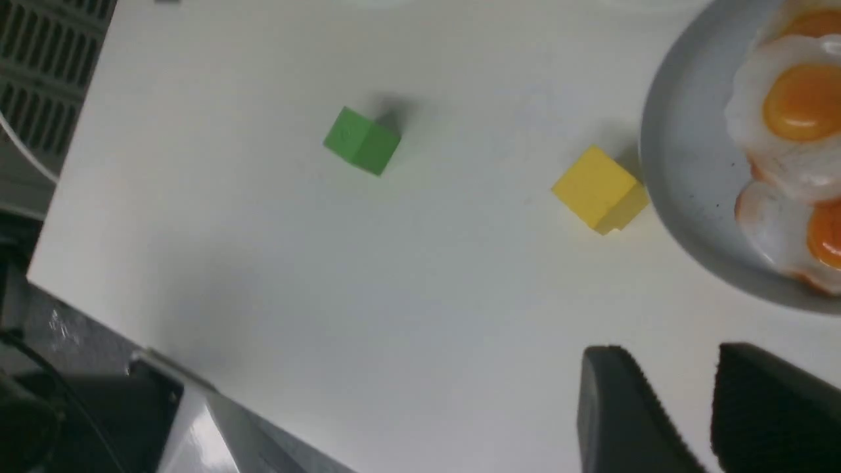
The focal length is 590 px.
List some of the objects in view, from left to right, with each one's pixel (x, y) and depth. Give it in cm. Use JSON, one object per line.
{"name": "green block", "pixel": [363, 143], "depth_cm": 42.5}
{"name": "yellow block", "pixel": [596, 188], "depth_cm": 33.0}
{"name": "gray plate", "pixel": [694, 174], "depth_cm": 33.4}
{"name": "fried egg", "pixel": [783, 111], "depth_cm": 29.7}
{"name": "fried egg", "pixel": [799, 241], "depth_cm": 29.6}

